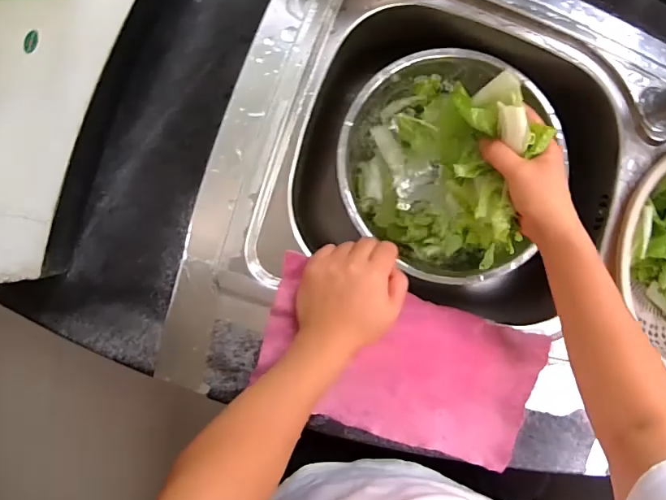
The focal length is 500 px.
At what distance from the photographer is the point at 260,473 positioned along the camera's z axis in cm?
32.9

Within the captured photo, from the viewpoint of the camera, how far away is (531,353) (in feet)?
1.585

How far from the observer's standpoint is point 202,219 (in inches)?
18.70

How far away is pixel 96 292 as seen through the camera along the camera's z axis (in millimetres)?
474

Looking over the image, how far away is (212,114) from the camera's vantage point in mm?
474

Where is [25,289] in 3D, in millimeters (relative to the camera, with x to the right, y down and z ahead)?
(-335, 52, 466)

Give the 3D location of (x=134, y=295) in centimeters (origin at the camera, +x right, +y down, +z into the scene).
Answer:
(-20.1, 4.9, 47.6)

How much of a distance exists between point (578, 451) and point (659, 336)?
0.719ft

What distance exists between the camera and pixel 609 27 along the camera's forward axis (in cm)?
47.1

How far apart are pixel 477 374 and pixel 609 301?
162mm

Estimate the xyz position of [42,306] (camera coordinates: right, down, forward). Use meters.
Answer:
(-0.316, 0.068, 0.474)

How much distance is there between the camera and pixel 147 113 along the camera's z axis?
470 millimetres

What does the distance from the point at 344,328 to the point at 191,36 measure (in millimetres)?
323

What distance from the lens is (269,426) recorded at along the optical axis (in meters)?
0.349

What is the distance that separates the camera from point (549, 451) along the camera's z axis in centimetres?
48.4
